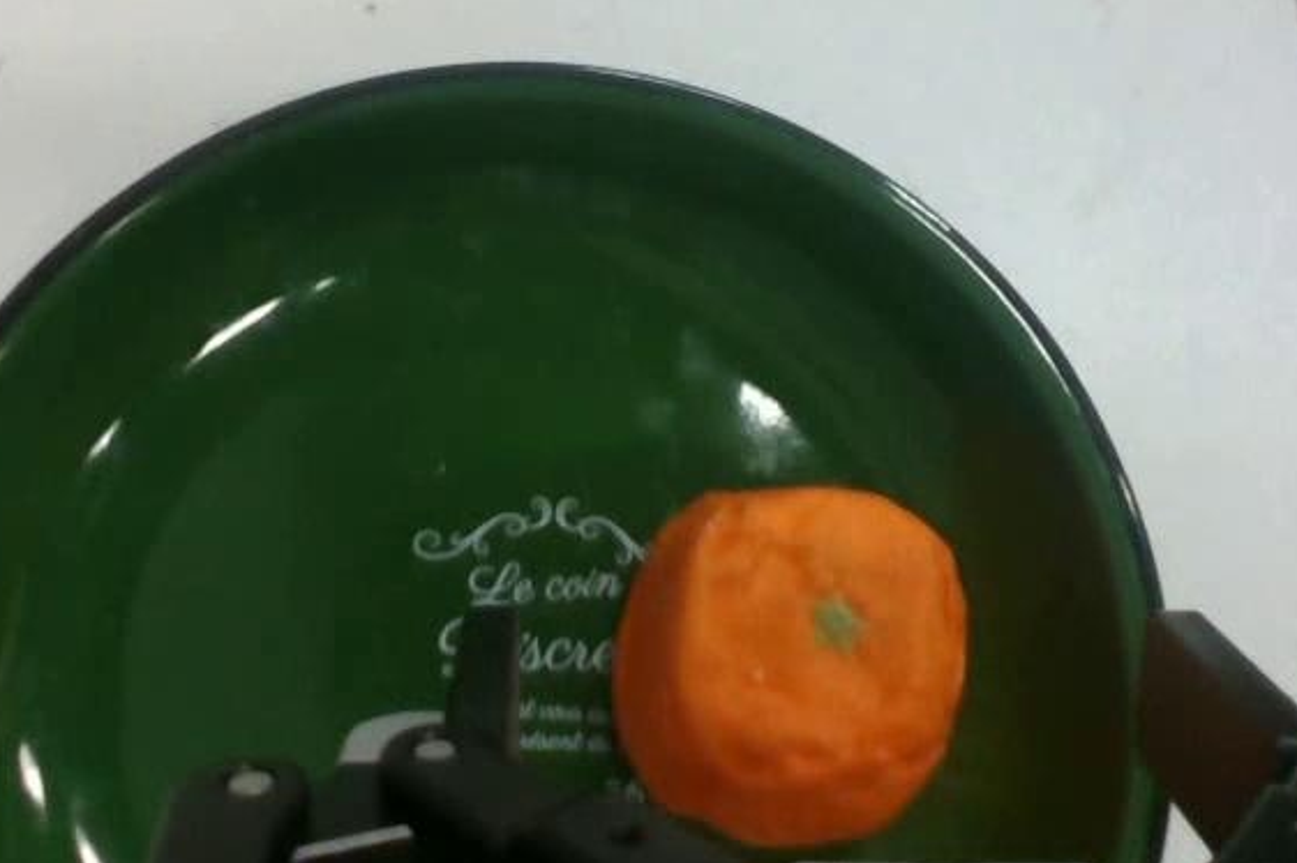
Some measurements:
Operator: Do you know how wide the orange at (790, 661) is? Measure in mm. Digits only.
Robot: 62
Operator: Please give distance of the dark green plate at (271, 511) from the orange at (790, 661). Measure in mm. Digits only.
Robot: 110
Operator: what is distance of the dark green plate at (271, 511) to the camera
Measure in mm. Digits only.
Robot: 274
